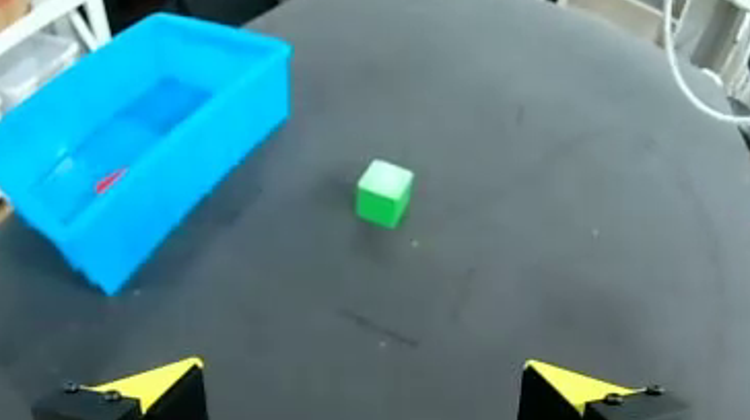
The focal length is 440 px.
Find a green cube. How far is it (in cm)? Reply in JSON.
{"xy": [382, 190], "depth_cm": 28.5}
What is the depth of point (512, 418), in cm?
21.6
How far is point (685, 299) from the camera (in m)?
0.272
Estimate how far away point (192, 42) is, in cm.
35.9
